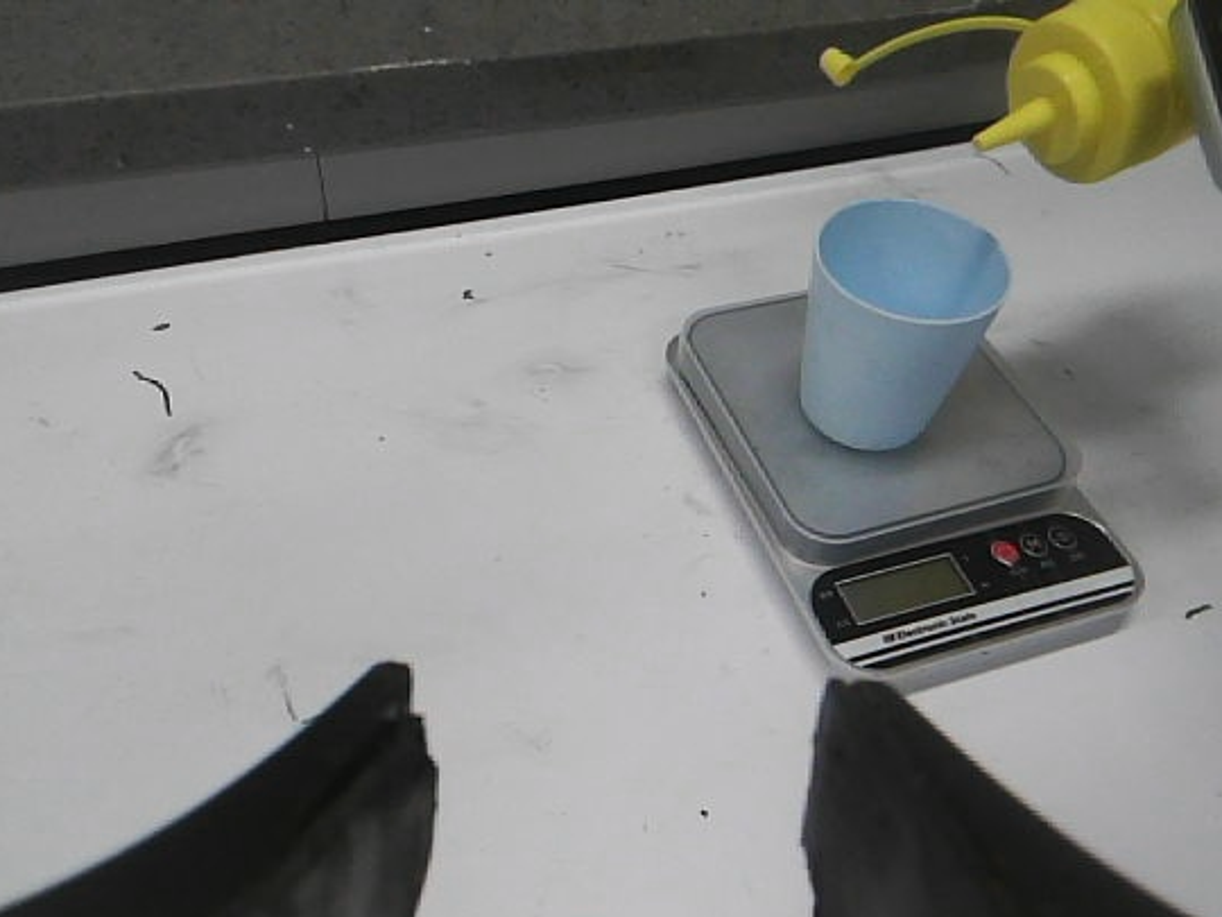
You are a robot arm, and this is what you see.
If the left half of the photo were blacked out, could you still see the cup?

Yes

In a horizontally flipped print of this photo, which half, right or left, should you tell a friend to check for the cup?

Left

